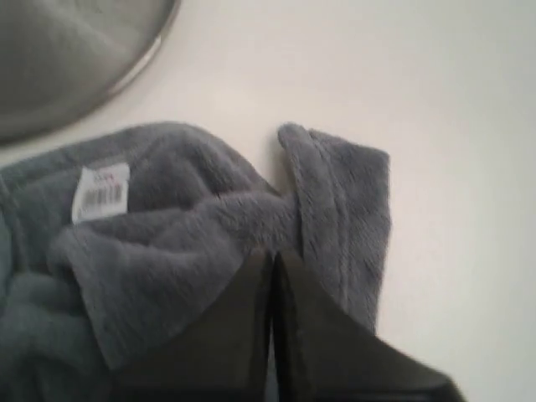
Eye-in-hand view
If the gripper sweeps from the far left of the camera view to the far right, does it pass the white barcode label @ (103, 193) before or after passing its current position?
Before.
After mirroring the image left-to-right, would the white barcode label @ (103, 193) sit to the left or right of the fleece @ (185, 227)?
Right.
With x growing to the right, is centre_x minus the fleece @ (185, 227)'s x less than zero?
No.
Suppose the image is mirrored across its horizontal midline. Is the plate @ (59, 59) then left or right of centre?
Left.
